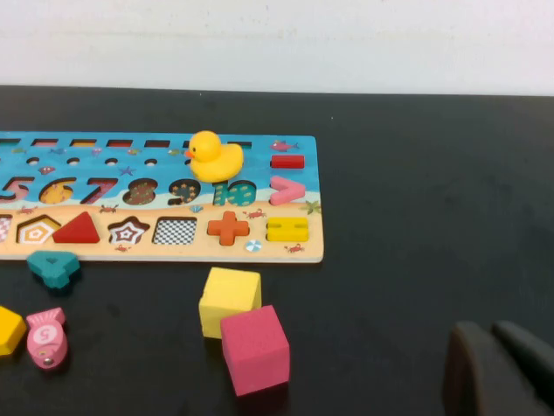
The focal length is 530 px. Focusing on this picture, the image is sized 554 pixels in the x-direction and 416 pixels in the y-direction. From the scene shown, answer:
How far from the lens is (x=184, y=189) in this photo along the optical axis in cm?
42.2

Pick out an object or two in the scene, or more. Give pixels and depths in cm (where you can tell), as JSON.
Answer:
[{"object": "board", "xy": [308, 246], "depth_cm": 37.8}, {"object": "yellow rubber duck", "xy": [214, 156], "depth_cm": 41.4}, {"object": "small flat yellow pentagon", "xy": [4, 329]}]

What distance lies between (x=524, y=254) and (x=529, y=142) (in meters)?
0.147

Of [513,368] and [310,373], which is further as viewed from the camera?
[310,373]

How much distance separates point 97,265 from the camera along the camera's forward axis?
1.199 ft

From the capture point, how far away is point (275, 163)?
44.4cm

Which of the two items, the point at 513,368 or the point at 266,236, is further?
the point at 266,236

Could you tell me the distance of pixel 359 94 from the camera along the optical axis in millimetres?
545

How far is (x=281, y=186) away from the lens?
1.390 ft

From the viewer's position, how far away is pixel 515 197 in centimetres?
42.5

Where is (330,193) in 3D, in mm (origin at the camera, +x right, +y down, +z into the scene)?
(44, -12, 428)

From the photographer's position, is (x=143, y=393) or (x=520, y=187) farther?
(x=520, y=187)

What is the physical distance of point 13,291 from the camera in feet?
1.132

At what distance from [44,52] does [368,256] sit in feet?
1.270

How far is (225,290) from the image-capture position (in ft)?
1.017

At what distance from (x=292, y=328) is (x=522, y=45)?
14.75 inches

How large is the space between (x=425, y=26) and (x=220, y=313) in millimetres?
353

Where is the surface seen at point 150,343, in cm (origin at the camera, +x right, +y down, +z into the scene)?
(-7.7, 8.3, 32.0)
